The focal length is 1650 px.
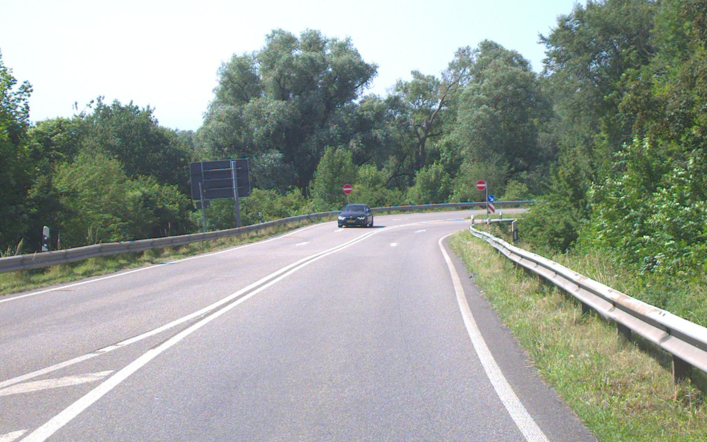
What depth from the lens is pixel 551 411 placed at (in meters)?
13.0

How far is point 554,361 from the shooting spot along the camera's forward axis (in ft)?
50.2

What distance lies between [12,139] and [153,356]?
100 feet

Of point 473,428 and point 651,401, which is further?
point 651,401

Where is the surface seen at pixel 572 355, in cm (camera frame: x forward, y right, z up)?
(1624, 216, -132)

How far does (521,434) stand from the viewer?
1164 cm

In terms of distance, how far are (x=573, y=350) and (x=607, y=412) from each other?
485cm

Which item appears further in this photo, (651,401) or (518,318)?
(518,318)

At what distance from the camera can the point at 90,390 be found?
562 inches

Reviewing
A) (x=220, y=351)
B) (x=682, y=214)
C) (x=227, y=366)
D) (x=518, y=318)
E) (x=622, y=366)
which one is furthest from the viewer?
(x=682, y=214)

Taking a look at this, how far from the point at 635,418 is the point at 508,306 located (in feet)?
44.6

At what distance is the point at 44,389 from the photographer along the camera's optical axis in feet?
47.2

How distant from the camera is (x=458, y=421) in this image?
12.4 metres

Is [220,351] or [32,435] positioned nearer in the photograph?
[32,435]

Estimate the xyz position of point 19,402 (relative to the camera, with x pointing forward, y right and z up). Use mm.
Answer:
(13276, -2684, -1449)

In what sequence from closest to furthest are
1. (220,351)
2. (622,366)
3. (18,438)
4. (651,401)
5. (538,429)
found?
(18,438) < (538,429) < (651,401) < (622,366) < (220,351)

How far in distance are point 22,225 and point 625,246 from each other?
55.7 feet

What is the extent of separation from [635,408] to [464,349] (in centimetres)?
598

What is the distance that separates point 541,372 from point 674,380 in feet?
5.15

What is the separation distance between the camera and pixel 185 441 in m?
11.1

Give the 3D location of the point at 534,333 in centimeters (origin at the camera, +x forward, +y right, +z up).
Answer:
(1959, 214, -133)

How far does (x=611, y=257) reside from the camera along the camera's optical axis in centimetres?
4408

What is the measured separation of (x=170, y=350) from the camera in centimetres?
1832
